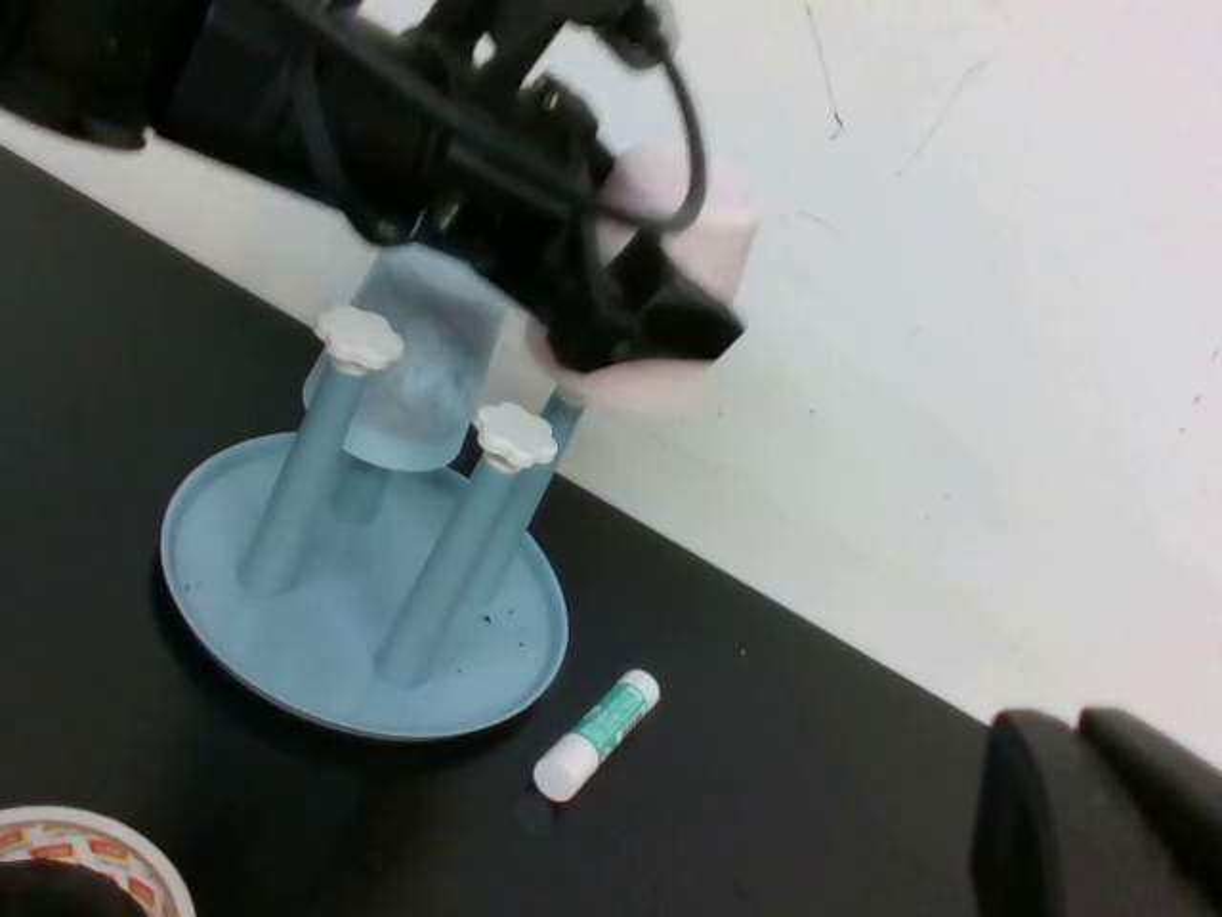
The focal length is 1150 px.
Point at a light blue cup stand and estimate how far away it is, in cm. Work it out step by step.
Pixel: (388, 602)
Endpoints: (191, 474), (564, 653)
Size in the image = sqrt((564 - 191)**2 + (653 - 474)**2) = 414 px
True size ~ 17.6 cm
Depth = focal length * true size / size in the image = 1150 * 17.6 / 414 = 48.9 cm
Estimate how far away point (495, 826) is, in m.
0.440
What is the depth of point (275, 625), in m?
0.457
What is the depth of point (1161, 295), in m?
0.497
